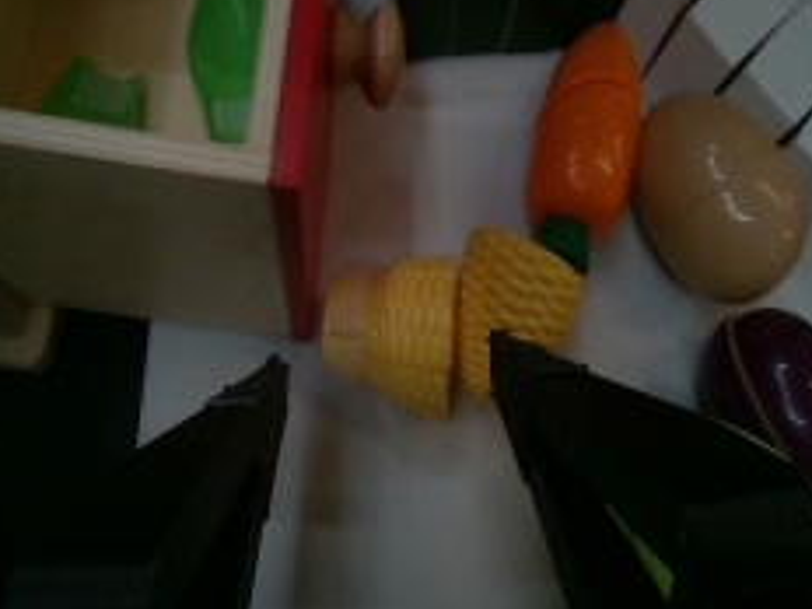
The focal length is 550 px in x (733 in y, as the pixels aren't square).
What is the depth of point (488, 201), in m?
0.197
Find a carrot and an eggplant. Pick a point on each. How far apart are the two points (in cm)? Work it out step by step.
Carrot: at (586, 120), depth ≈ 17.2 cm
Eggplant: at (775, 379), depth ≈ 15.3 cm
Gap in the image plane ≈ 7.5 cm
Depth gap = 17.2 - 15.3 = 1.9 cm
Total distance = sqrt(gap in the image plane^2 + depth gap^2) = sqrt(7.5^2 + 1.9^2) = 7.7 cm
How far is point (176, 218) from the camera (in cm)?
11.9
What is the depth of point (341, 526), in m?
0.170
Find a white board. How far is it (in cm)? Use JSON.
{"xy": [460, 568], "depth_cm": 16.7}
